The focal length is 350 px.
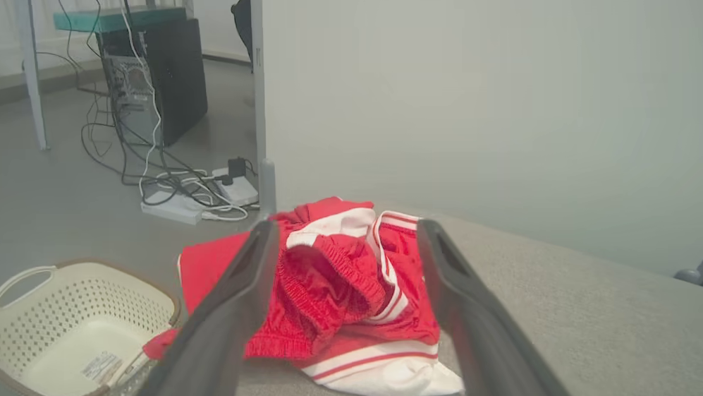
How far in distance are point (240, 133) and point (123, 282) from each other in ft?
3.888

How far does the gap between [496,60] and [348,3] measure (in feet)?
0.966

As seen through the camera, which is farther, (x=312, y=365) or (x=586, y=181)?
(x=586, y=181)

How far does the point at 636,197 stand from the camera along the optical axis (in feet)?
2.080

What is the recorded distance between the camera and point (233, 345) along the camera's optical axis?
0.233 feet

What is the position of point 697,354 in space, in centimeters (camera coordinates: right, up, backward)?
(32.5, -14.6, -30.4)

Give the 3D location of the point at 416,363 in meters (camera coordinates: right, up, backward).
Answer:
(0.049, -0.126, -0.258)

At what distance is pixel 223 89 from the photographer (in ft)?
7.796

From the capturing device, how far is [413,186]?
78.8 centimetres

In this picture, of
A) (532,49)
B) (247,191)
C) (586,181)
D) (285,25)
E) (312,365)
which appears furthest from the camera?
(247,191)

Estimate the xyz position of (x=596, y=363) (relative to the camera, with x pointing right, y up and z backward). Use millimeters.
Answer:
(213, -143, -289)

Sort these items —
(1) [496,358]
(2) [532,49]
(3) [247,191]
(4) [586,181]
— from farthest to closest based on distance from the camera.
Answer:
(3) [247,191], (4) [586,181], (2) [532,49], (1) [496,358]

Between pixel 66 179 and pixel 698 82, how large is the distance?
1707mm

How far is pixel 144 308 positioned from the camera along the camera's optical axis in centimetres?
65.9

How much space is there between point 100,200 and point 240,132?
0.763 meters

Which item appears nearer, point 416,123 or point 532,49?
point 532,49

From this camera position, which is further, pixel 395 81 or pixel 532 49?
pixel 395 81

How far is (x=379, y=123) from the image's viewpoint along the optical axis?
75.1cm

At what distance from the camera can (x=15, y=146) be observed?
1.391 m

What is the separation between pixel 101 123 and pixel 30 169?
478mm

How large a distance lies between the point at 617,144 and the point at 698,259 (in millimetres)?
296

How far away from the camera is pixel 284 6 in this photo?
70.2cm

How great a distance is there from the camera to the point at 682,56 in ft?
1.720
